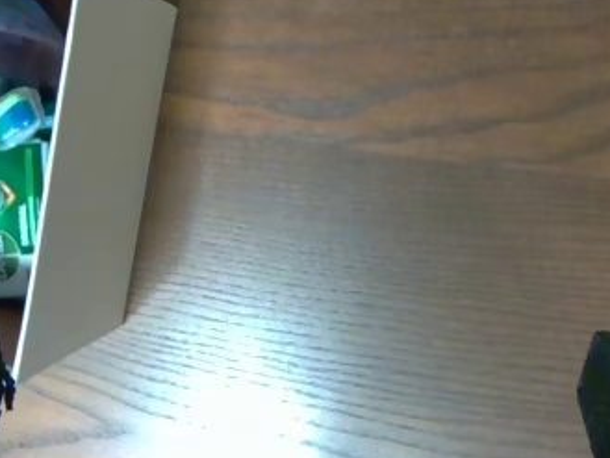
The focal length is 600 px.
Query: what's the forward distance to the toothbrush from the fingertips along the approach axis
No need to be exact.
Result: 9 in
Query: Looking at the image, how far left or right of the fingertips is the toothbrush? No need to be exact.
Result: left: 6 in
